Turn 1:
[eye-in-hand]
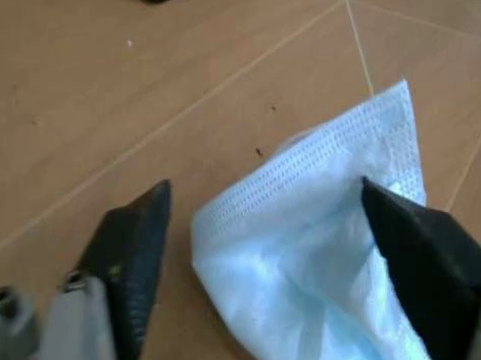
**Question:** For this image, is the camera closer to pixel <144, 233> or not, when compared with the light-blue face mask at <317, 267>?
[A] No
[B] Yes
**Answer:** [B]

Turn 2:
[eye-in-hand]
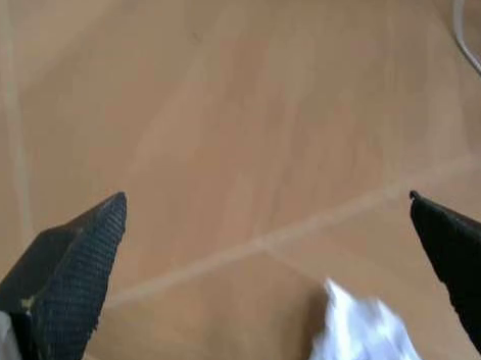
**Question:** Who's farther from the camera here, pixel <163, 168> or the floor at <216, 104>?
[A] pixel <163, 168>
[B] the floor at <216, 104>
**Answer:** [B]

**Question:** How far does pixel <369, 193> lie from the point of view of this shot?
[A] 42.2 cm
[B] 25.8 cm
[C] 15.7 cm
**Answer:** [A]

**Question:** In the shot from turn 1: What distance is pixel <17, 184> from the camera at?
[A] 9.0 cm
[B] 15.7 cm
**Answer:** [B]

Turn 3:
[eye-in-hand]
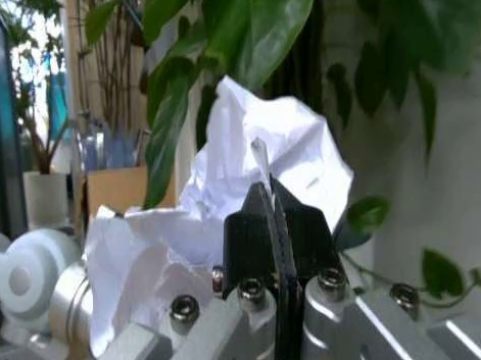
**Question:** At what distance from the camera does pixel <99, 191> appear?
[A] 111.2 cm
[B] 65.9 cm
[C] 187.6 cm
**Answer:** [A]

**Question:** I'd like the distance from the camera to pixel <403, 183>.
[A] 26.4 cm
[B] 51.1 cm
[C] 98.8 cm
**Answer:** [C]

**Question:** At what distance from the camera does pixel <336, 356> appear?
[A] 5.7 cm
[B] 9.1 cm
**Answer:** [B]

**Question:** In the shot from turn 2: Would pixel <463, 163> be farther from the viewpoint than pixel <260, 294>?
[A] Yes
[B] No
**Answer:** [A]

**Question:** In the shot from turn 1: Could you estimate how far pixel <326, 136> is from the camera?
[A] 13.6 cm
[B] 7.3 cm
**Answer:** [A]

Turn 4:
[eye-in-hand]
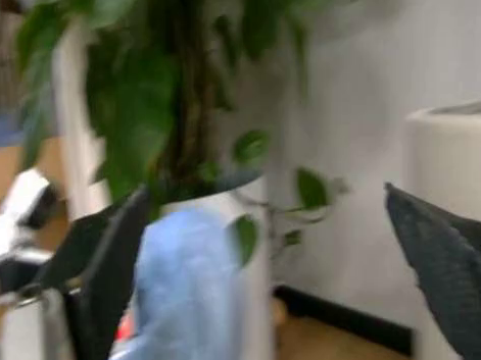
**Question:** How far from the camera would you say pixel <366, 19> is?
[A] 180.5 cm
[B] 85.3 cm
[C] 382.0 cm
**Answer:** [B]

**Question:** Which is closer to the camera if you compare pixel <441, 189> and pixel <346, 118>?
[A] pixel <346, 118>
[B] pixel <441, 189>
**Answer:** [B]

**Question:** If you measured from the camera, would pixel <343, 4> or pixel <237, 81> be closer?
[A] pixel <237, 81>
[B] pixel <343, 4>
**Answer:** [B]

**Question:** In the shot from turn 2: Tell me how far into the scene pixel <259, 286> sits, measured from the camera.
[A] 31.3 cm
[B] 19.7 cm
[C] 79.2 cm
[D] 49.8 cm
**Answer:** [A]

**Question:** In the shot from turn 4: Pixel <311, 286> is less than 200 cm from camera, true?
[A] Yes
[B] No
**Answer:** [A]

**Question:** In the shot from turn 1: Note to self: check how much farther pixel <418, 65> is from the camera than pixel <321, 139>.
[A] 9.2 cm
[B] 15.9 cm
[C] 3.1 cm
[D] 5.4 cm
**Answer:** [B]

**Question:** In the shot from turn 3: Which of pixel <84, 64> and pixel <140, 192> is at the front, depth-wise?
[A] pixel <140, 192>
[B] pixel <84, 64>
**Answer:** [A]

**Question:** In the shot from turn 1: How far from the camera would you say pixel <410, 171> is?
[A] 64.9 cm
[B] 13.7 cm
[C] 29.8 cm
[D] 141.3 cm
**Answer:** [B]

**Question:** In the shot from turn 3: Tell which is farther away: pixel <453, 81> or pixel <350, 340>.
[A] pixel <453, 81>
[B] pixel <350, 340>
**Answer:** [A]

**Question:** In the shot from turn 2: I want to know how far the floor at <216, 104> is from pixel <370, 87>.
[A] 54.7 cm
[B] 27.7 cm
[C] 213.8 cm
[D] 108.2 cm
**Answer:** [B]

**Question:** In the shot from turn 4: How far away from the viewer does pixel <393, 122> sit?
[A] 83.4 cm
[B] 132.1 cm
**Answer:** [A]

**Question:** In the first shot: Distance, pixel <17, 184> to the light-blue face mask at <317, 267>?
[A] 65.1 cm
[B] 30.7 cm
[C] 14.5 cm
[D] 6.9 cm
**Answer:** [C]

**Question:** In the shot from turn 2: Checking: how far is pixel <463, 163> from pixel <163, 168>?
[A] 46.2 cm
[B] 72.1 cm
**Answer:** [A]

